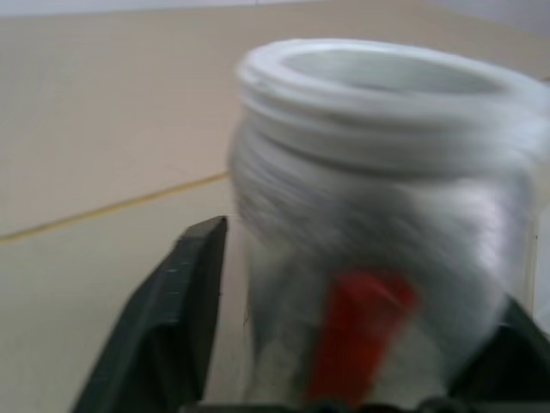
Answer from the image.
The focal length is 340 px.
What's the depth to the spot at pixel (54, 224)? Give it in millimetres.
154 mm.
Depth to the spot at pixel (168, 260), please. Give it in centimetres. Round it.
7 cm.
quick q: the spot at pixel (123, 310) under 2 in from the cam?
No.
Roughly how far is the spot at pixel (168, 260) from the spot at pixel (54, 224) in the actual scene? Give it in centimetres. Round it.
11 cm.
